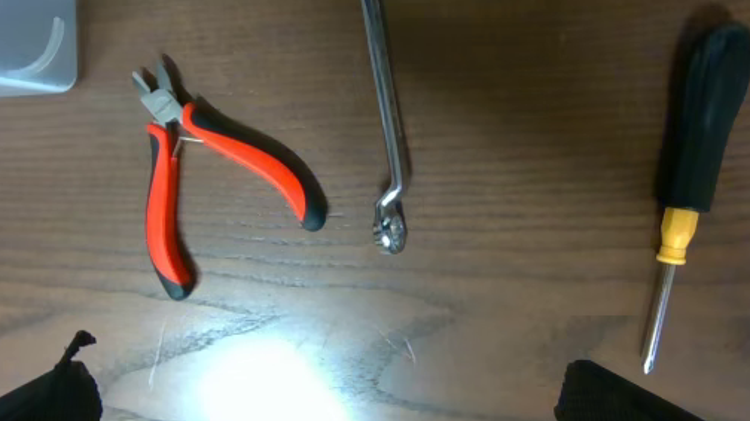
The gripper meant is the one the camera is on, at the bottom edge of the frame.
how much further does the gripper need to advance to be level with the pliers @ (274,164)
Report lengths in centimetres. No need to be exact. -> 13 centimetres
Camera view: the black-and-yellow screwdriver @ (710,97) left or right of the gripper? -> right
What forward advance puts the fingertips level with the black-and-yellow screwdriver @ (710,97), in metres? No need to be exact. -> 0.12 metres
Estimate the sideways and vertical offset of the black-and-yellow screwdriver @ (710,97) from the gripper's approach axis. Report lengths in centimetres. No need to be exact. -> right 15 centimetres; up 4 centimetres
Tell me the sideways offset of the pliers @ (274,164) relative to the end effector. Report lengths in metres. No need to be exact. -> left 0.02 metres
